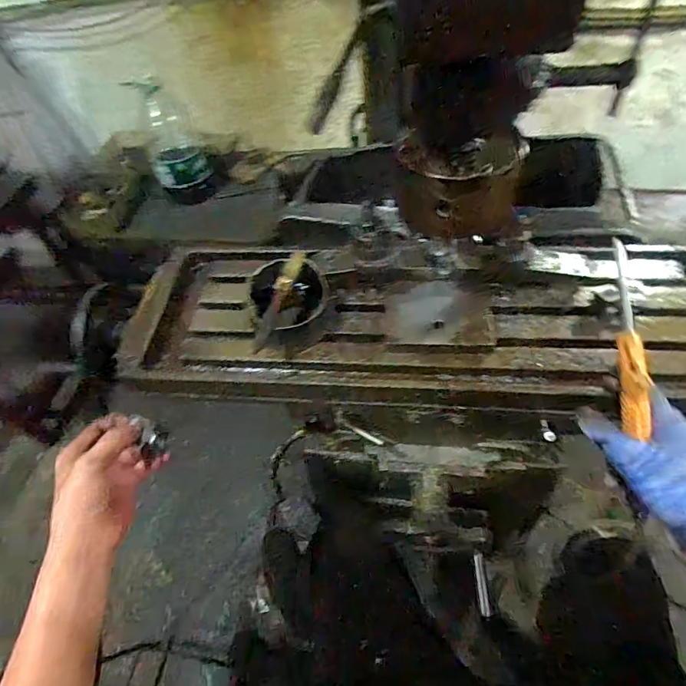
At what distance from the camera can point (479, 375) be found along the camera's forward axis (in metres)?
0.518

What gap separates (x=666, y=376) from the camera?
521mm

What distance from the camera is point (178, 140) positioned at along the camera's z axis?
137.1 cm

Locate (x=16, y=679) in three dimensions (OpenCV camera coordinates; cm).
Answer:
(-21.6, 22.2, 28.6)

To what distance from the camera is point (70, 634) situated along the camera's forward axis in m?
0.319

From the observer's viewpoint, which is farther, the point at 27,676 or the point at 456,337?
the point at 456,337

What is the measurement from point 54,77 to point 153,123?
2.853 ft

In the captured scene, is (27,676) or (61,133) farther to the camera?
(61,133)

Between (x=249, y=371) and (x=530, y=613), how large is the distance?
0.472 meters

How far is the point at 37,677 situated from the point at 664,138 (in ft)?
6.946

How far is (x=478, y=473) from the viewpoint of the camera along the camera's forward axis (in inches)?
24.49

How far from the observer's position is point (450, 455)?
620 millimetres

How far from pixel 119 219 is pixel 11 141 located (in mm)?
516

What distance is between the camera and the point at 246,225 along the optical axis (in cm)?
165.4

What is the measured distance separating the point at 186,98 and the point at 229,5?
0.285m

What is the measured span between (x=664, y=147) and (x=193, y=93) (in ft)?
5.562

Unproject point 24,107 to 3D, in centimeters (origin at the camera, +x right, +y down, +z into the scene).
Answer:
(-125.5, -92.8, 171.1)

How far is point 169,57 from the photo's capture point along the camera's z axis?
1.267 m

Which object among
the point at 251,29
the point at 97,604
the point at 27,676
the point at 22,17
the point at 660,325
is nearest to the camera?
the point at 27,676

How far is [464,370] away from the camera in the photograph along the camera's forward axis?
20.53 inches

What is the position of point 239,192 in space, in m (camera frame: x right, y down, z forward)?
(-0.380, -0.548, 1.585)

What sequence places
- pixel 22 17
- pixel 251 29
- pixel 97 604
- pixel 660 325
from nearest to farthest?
pixel 97 604, pixel 660 325, pixel 251 29, pixel 22 17
